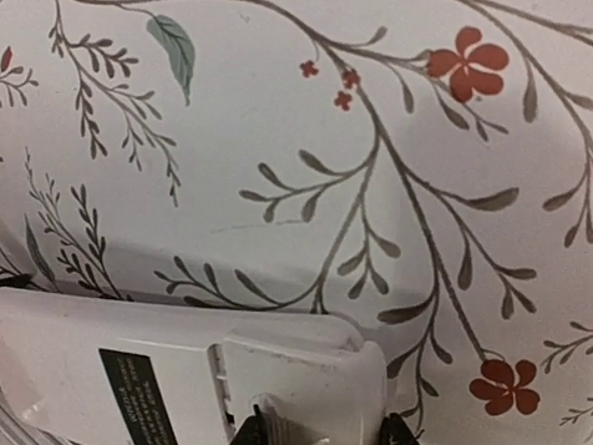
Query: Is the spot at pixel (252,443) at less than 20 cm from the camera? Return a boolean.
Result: True
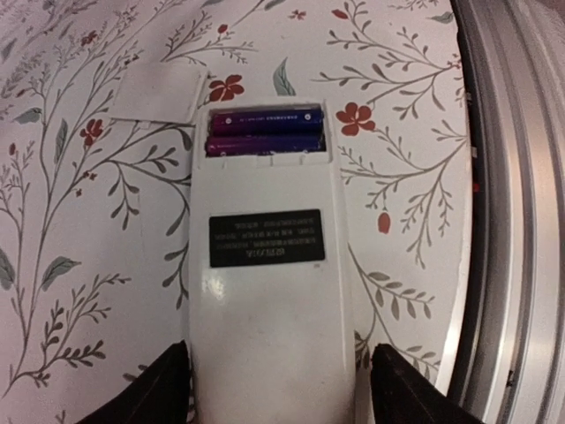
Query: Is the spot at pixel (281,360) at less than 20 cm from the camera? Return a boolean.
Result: True
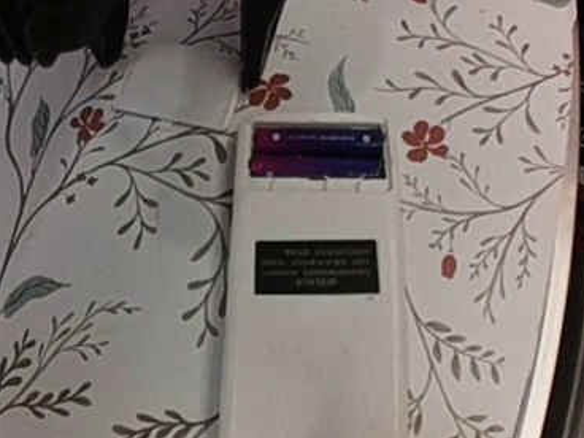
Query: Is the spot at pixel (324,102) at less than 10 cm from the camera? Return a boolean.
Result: False
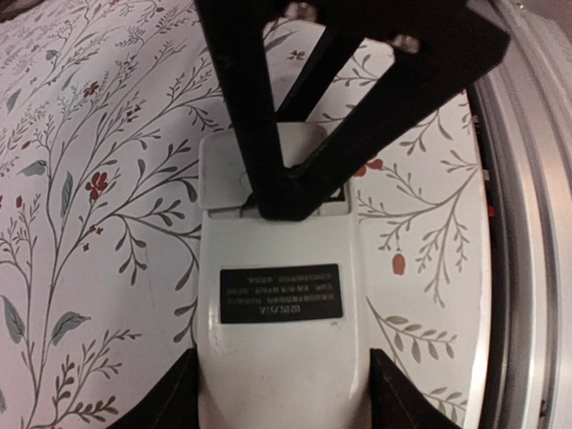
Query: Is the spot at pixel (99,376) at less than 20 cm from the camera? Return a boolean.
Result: True
